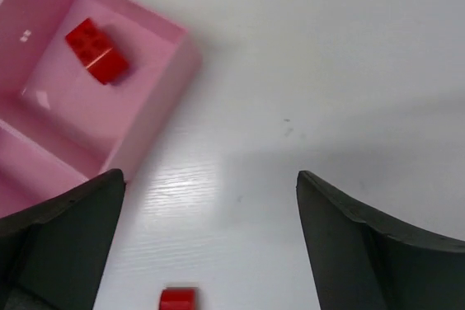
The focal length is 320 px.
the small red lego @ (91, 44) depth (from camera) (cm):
30
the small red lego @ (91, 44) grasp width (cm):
3
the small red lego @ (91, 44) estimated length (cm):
6
